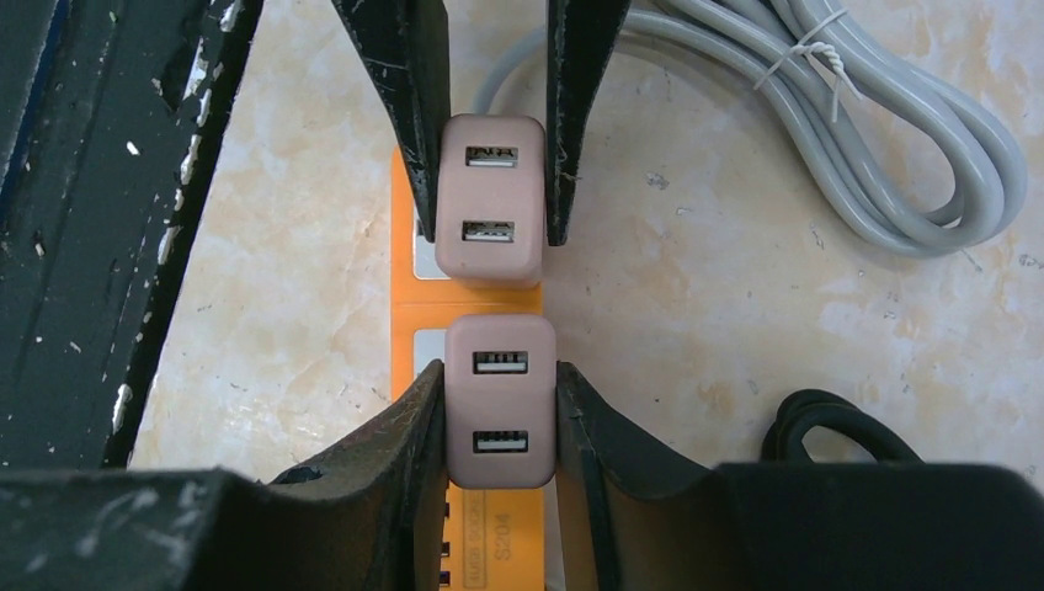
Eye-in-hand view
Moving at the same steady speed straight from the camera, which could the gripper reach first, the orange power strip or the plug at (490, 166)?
the orange power strip

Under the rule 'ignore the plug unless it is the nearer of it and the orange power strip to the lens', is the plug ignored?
yes

